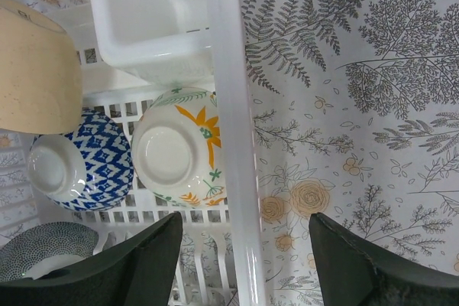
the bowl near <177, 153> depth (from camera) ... 26 cm.
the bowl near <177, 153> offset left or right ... Left 6 cm.
